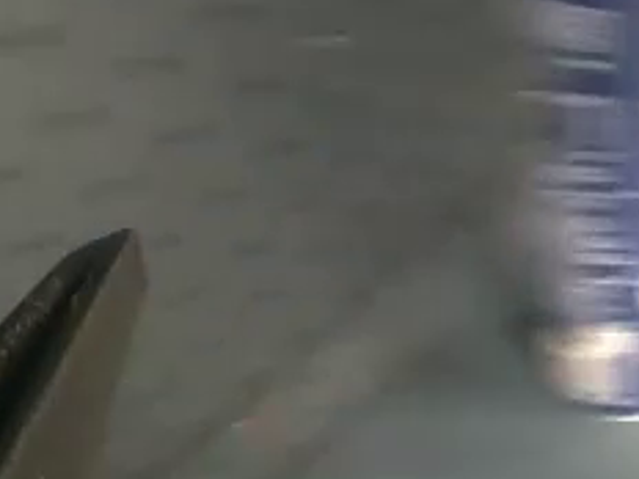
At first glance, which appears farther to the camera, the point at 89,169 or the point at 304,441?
the point at 304,441

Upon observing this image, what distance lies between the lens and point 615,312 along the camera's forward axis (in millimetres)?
286

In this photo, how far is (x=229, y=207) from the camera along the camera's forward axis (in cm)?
28.4

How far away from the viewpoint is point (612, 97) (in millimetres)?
225

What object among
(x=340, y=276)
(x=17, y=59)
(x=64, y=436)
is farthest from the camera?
(x=340, y=276)

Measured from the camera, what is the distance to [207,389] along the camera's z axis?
0.308 meters

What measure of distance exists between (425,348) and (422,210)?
0.063 meters

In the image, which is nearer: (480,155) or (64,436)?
(64,436)

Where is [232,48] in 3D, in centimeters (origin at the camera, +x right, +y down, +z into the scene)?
(-2.4, -5.2, 26.0)

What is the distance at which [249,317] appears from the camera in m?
0.309

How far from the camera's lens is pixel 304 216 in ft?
1.007

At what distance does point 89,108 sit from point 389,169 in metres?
0.119

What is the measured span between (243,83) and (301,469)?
0.522ft

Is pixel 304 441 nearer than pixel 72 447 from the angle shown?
No

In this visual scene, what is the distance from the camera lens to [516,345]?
0.366 meters

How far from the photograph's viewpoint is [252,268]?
30.1 cm

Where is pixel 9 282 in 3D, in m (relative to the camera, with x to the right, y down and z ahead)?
(-0.080, 0.012, 0.245)

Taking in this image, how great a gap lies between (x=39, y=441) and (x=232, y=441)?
24.0 centimetres

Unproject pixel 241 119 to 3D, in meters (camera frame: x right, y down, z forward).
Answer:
(-0.023, -0.034, 0.273)

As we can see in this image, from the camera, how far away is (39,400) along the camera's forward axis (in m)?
0.093

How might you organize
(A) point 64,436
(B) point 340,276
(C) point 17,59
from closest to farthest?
(A) point 64,436
(C) point 17,59
(B) point 340,276

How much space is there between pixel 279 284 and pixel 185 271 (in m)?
0.040
